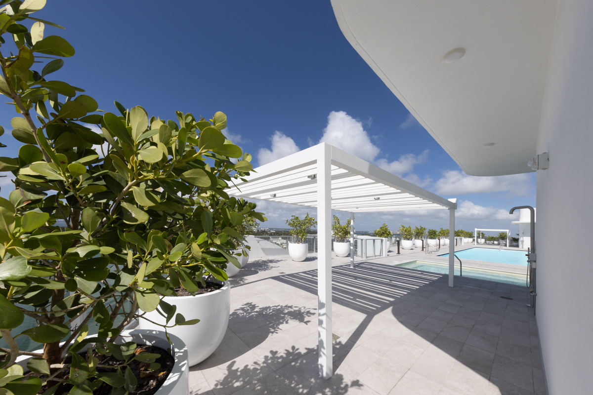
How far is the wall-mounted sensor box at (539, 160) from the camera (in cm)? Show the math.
Edges: (527, 163), (549, 163)
Physical size ≈ 23.9 cm
Size in the image = 549 - 527 = 22 px
Focal length ≈ 230 px
Distance = focal length * physical size / size in the image = 230 * 23.9 / 22 = 249.9 cm
